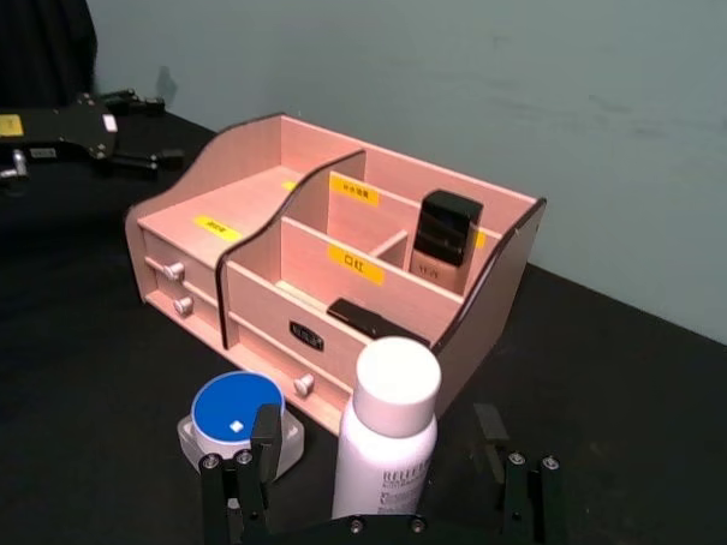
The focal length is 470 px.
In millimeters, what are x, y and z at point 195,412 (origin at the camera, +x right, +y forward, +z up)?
(-98, 273, -81)

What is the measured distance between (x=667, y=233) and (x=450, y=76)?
0.28 meters

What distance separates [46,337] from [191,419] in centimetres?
18.4

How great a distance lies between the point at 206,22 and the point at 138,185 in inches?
11.67

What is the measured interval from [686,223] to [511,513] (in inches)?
17.03

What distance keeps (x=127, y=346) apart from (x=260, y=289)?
5.65 inches

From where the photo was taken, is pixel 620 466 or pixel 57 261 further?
pixel 57 261

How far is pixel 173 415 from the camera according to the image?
33.3 centimetres

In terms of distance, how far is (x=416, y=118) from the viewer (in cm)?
57.3

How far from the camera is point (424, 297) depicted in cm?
31.3

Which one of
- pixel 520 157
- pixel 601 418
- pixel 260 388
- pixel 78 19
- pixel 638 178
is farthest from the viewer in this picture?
pixel 78 19

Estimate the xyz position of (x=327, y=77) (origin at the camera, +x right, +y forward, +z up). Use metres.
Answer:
(-0.048, 0.627, 0.261)

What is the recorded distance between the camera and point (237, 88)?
2.445 ft

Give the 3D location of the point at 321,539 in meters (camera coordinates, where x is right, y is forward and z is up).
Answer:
(-0.009, 0.102, -0.058)

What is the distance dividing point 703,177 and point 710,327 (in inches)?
6.09

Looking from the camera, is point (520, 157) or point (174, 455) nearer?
point (174, 455)

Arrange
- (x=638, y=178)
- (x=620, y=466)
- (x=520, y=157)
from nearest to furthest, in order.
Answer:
1. (x=620, y=466)
2. (x=638, y=178)
3. (x=520, y=157)

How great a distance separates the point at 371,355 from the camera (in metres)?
0.19

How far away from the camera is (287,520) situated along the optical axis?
28.3 centimetres

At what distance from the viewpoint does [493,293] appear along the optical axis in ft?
1.09

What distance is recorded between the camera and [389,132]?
0.60 m

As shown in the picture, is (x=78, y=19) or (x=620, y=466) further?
(x=78, y=19)

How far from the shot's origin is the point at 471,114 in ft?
1.74
